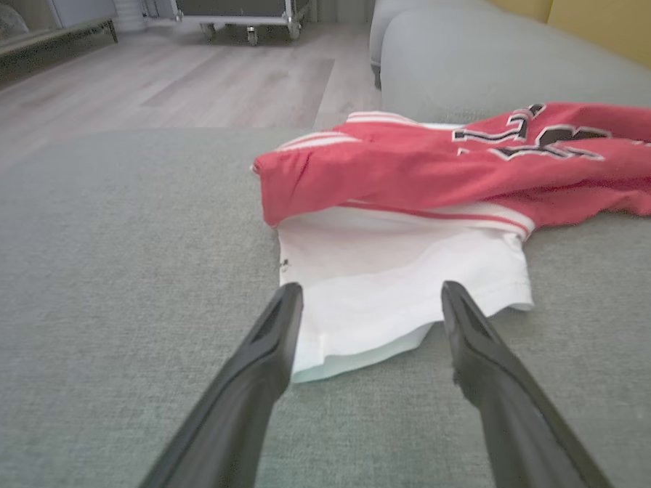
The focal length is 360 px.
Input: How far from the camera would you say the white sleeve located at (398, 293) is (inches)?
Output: 6.6 inches
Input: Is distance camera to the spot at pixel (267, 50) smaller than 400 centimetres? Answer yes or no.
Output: yes
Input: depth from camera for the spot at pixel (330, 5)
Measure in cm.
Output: 310.6 centimetres
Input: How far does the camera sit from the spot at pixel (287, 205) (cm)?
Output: 18.2 centimetres
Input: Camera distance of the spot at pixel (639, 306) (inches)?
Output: 6.0 inches
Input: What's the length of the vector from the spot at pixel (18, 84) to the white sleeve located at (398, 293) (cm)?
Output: 235.7 centimetres
